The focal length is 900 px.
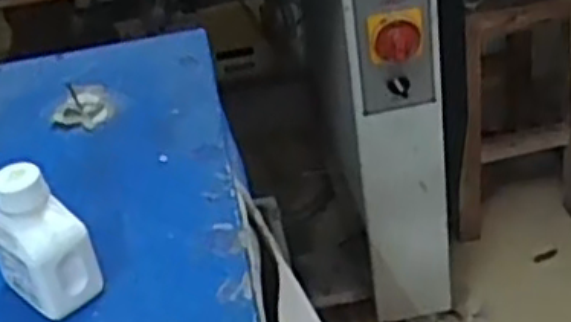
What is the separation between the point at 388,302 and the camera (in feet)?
4.464

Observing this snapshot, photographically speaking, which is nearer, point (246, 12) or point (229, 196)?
point (229, 196)

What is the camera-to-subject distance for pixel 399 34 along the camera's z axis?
3.455 feet

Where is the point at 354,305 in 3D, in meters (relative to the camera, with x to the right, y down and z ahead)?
(0.108, 0.225, 1.404)

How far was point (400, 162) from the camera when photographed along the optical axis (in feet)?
3.965

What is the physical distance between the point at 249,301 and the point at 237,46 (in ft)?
2.715

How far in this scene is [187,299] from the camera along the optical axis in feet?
1.919

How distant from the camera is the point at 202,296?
0.585 metres

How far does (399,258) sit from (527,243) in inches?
13.96

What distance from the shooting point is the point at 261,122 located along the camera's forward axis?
1.627m

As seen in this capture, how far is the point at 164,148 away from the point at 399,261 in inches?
26.28

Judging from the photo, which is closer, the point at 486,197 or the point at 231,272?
the point at 231,272

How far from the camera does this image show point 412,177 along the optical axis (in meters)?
1.233

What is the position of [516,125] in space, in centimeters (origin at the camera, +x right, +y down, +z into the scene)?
(45.1, -6.8, 174.4)

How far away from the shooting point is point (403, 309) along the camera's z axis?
4.493 ft

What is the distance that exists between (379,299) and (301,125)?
0.451 metres

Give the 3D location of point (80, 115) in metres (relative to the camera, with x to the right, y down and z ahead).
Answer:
(-0.174, -0.039, 0.772)

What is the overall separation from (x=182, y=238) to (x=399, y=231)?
693 millimetres

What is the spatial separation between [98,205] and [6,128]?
0.489ft

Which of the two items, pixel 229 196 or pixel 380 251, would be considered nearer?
pixel 229 196

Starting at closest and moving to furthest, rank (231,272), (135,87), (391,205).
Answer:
(231,272), (135,87), (391,205)

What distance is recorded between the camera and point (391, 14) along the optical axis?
106.7cm

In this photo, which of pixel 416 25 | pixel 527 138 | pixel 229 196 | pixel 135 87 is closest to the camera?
pixel 229 196
